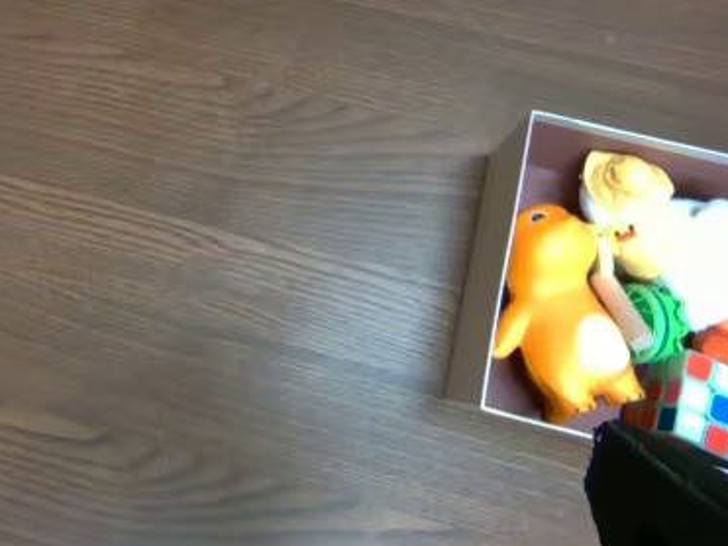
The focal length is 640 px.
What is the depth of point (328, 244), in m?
0.482
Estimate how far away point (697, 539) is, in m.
0.072
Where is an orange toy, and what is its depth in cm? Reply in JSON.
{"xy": [558, 323], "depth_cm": 40.6}
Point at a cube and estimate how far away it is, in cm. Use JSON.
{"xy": [705, 407], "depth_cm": 39.5}
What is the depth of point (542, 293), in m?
0.418
